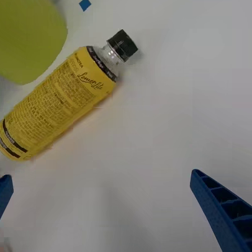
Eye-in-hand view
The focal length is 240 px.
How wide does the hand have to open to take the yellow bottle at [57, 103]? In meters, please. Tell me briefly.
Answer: A grasp on the yellow bottle at [57, 103] requires a jaw opening of about 0.060 m.
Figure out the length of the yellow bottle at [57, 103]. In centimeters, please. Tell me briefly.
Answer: At full length, the yellow bottle at [57, 103] measures close to 20.4 cm.
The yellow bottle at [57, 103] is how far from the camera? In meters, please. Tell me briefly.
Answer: From the viewpoint of this photo, the yellow bottle at [57, 103] is 0.272 m away.
